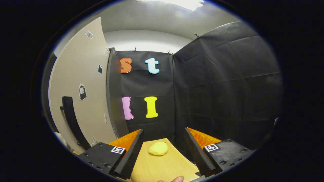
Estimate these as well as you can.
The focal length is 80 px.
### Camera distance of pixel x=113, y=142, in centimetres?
Approximately 7.2 centimetres.

